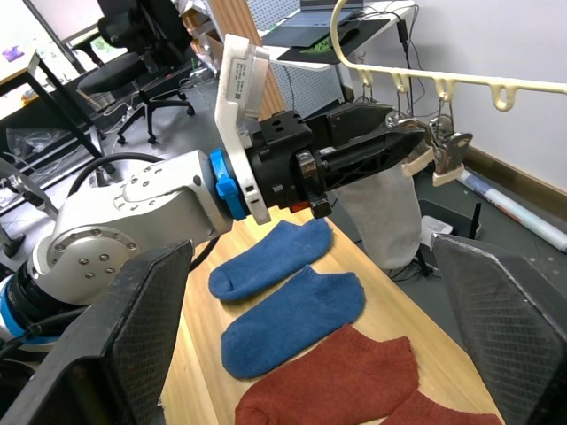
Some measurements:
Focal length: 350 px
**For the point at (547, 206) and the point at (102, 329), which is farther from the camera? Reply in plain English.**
Farther: the point at (547, 206)

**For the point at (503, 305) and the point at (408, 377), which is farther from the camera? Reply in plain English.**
Farther: the point at (408, 377)

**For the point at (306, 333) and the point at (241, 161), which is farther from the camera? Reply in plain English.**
Farther: the point at (306, 333)

